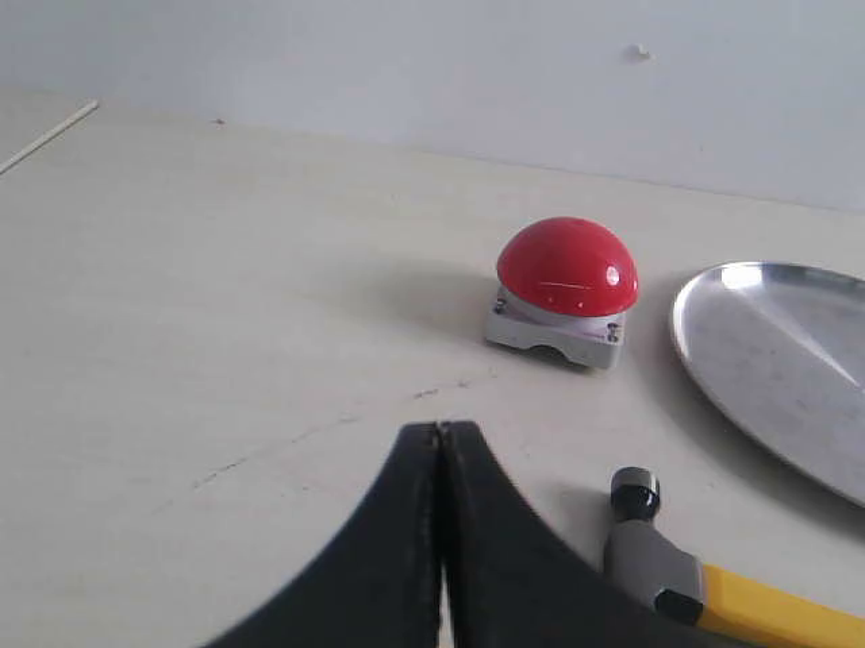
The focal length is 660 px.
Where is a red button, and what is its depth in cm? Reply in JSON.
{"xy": [566, 286], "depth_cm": 40.7}
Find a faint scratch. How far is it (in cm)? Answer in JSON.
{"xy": [346, 421], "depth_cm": 36.4}
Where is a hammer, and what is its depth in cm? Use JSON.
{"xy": [662, 569], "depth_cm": 27.9}
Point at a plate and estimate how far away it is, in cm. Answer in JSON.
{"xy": [784, 366], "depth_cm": 45.5}
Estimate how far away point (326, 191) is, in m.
0.590
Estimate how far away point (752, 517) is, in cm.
34.5
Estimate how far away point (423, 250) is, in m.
0.525
